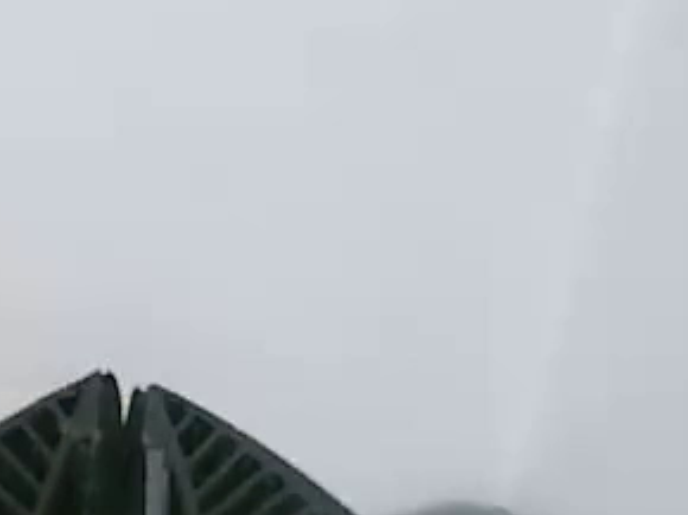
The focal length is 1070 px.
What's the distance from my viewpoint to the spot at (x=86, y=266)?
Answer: about 0.520 m
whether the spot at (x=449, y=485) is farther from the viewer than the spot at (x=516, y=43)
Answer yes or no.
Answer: yes
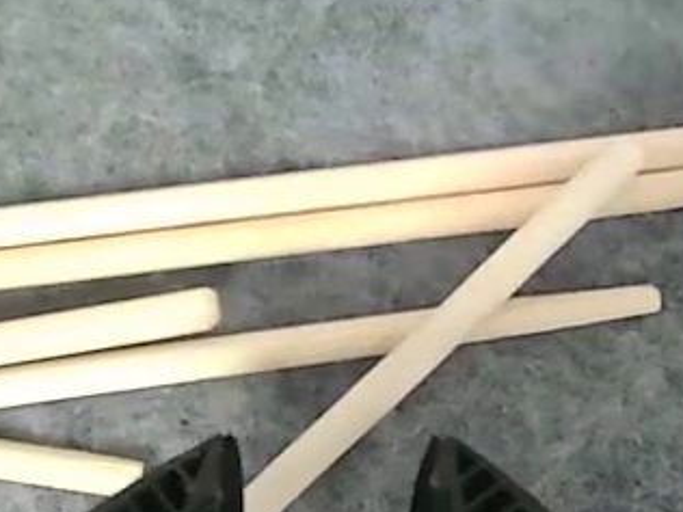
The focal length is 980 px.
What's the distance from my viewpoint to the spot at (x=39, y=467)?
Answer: about 0.134 m
